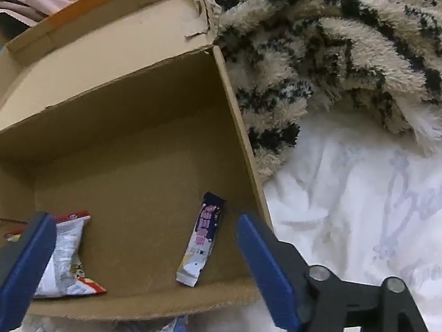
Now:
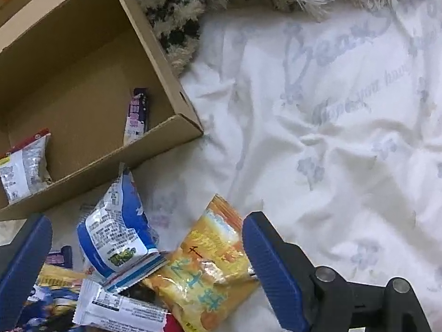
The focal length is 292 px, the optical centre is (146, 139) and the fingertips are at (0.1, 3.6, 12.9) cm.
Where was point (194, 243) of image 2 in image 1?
out of view
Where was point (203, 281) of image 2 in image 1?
out of view
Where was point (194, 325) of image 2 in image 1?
out of view
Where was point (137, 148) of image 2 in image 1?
[200, 293]
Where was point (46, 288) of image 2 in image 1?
out of view
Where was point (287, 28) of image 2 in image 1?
[394, 159]
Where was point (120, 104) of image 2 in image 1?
[185, 207]
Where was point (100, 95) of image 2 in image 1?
[162, 187]
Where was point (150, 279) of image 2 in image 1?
out of view
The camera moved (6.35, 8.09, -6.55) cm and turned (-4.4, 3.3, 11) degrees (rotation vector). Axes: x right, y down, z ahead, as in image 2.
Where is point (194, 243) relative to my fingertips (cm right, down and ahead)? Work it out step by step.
Match in image 1: out of view, so can't triangulate
Estimated depth ≈ 21.7 cm
Right of the camera ≈ 3.8 cm
Down from the camera ≈ 8.2 cm
Offset = (right, down, depth) - fingertips = (3.8, 8.2, 21.7) - (0.1, 3.6, 12.9) = (3.7, 4.6, 8.8) cm
Is that point where the fingertips would close? no
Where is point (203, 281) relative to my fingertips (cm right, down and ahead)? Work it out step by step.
Match in image 1: out of view, so can't triangulate
Estimated depth ≈ 19.0 cm
Right of the camera ≈ 4.1 cm
Down from the camera ≈ 10.3 cm
Offset = (right, down, depth) - fingertips = (4.1, 10.3, 19.0) - (0.1, 3.6, 12.9) = (4.0, 6.7, 6.1) cm
Is that point where the fingertips would close? no
